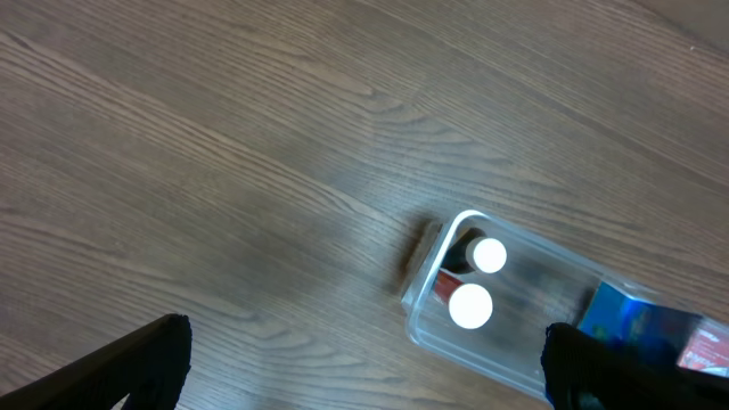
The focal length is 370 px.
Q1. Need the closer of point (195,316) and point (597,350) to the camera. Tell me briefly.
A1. Going with point (597,350).

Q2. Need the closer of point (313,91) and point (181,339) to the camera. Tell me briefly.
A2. Going with point (181,339).

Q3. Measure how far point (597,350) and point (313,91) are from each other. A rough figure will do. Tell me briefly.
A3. Straight line: 0.39m.

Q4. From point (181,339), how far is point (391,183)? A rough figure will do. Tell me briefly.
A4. I get 0.34m.

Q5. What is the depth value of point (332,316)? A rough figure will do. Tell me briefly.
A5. 0.41m.

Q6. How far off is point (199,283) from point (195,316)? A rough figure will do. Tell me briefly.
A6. My estimate is 0.04m.

